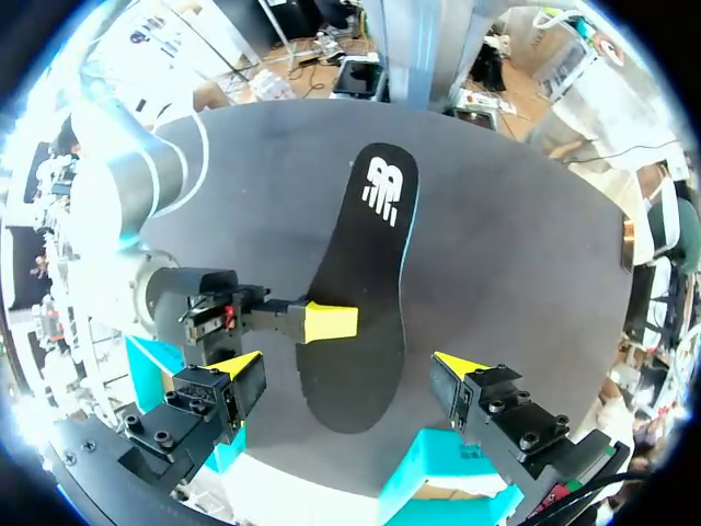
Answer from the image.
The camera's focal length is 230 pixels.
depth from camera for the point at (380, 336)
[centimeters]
About 16.1 centimeters from the camera.
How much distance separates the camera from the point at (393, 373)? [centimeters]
The depth is 16.2 centimeters.
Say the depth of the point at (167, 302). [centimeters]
The point at (167, 302) sits about 15.3 centimeters away.
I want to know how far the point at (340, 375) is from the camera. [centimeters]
The camera is 16.5 centimeters from the point at (340, 375).
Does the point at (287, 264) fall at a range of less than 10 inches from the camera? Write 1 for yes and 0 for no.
0
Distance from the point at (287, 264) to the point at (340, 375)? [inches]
Approximately 11.9 inches.
